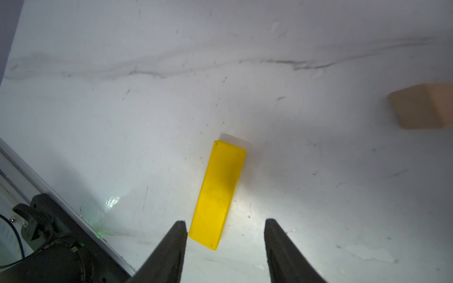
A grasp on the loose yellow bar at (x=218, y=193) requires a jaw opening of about 1.2 inches.
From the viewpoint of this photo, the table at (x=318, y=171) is 5.5 inches away.
